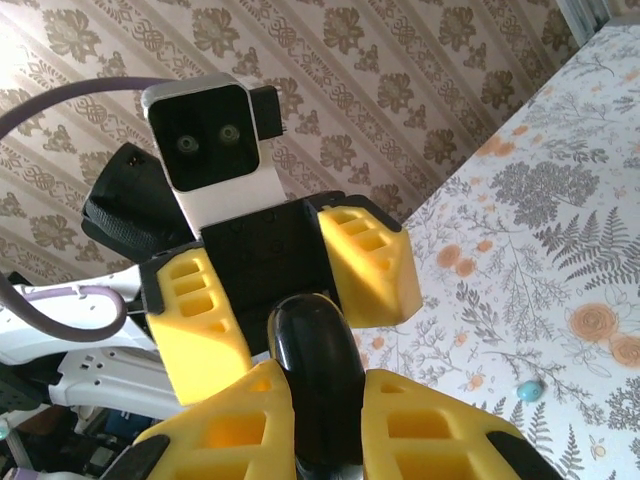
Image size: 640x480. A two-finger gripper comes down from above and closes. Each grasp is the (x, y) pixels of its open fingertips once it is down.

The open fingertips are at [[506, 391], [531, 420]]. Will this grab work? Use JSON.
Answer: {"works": false, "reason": "slips"}

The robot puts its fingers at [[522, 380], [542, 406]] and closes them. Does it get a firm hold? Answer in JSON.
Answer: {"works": true}

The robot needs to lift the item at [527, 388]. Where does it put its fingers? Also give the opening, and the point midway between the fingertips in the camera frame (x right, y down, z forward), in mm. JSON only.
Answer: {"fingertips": [[518, 380], [546, 408]], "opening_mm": 37, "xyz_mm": [203, 150, 376]}

